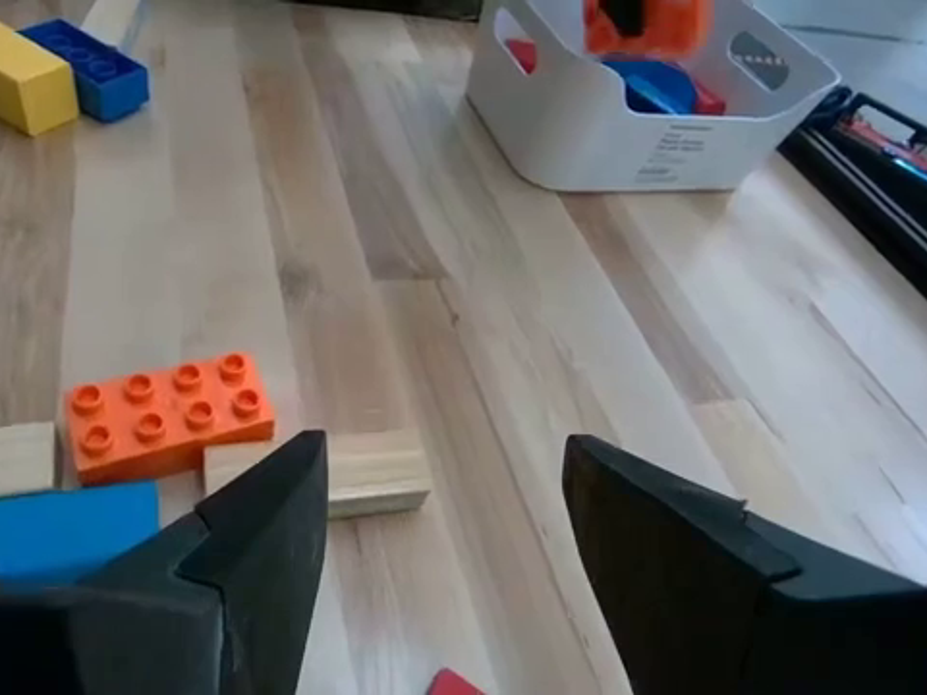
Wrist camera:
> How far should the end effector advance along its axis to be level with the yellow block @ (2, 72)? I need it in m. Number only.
0.220
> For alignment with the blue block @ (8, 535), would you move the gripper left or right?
left
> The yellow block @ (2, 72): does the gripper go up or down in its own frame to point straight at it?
up
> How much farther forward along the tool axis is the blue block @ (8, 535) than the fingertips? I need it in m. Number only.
0.051
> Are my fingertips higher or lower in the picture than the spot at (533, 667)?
Higher
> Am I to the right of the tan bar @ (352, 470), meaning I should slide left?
Yes
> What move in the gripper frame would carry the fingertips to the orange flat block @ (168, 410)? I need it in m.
0.085 left, 0.035 down, 0.092 forward
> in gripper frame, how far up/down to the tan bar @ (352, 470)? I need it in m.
0.057 down
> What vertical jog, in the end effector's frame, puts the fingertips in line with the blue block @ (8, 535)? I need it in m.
0.056 down
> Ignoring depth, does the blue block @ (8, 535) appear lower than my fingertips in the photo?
Yes
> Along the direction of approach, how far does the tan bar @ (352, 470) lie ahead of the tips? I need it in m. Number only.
0.091
